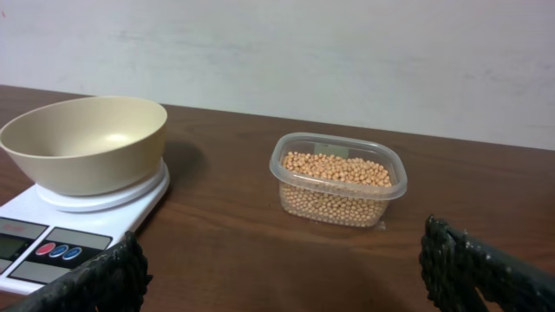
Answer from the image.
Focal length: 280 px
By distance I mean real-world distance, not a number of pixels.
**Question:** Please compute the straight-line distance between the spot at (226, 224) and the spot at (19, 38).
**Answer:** That's roughly 68.6 cm.

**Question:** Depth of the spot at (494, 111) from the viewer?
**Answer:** It's 55.7 cm away.

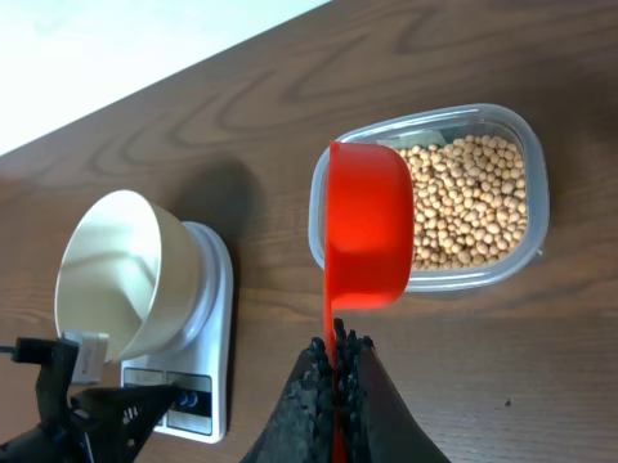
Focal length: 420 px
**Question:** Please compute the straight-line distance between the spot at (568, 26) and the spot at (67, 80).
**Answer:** That's roughly 65.6 cm.

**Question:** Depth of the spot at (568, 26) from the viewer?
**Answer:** It's 31.3 cm away.

